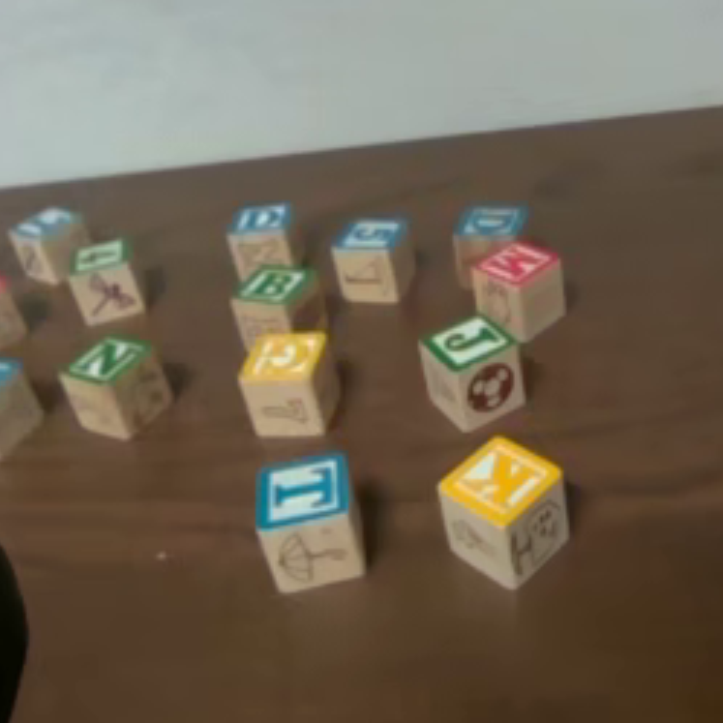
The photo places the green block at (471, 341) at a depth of 36.9 cm.
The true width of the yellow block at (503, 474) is 2.7 cm.
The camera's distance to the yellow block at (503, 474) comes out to 30.4 cm.
